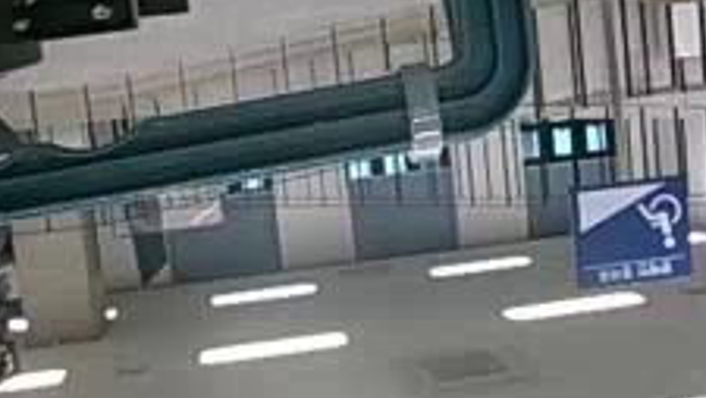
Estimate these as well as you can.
Input: Does pixel (610, 264) lie farther from the camera than pixel (353, 343)? Return a boolean.
Output: False
Input: Depth of pixel (503, 336) from the viewer? In m, please. Round it. Just the number.
Output: 5.3
Input: depth from camera for pixel (428, 377)
In m, please. Round it. Just the number.
Output: 4.7
Input: Check: pixel (472, 227) nearer than 5.4 m to camera? Return a boolean.
Output: False
Input: What depth does the camera see pixel (249, 255) at? In m, please. Round it. Just the number.
Output: 8.1
Input: How far back from the lens is pixel (619, 249)? In m, please. Round it. Just the number.
Output: 3.8
Input: need distance pixel (472, 227) to pixel (353, 343)
In m, please. Round it. Just the number.
Output: 3.2
Input: Compute the norm of the vector from pixel (249, 255) to pixel (619, 249). In m, please. Round it. Just the number.
Output: 5.0
